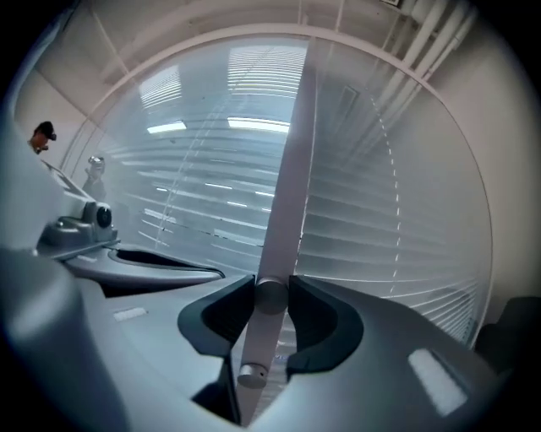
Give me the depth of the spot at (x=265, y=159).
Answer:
6.7 inches.
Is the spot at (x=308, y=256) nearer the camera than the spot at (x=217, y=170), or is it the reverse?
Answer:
The spot at (x=308, y=256).
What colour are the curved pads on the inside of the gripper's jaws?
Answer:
Black
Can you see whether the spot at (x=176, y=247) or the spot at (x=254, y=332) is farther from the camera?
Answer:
The spot at (x=176, y=247).
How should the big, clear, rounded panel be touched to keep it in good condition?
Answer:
Gently, to avoid scratches and smudges
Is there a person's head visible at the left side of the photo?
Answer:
Yes, a dark-haired head can be seen at the far left.
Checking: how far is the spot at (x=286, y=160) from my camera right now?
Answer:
4.7 inches.
